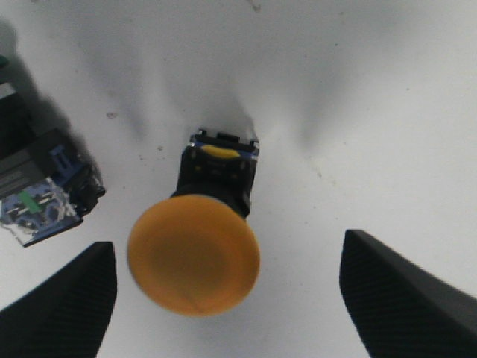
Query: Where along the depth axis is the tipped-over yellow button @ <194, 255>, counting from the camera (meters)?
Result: 0.103 m
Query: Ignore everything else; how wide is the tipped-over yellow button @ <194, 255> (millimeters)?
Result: 38 mm
